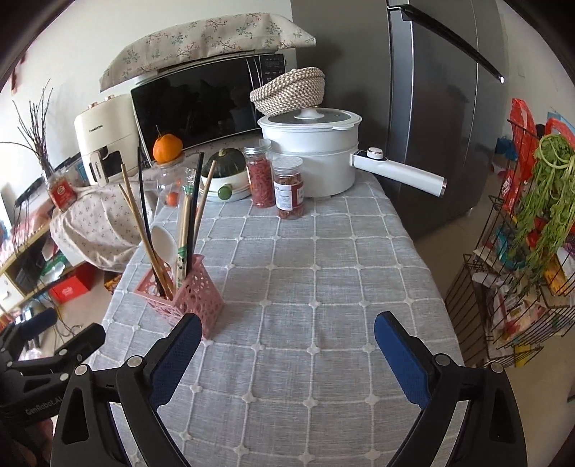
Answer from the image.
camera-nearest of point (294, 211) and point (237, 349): point (237, 349)
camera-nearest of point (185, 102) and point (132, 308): point (132, 308)
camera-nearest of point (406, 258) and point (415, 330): point (415, 330)
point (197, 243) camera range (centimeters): 42
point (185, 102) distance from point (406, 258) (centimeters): 65
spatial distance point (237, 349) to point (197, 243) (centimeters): 24
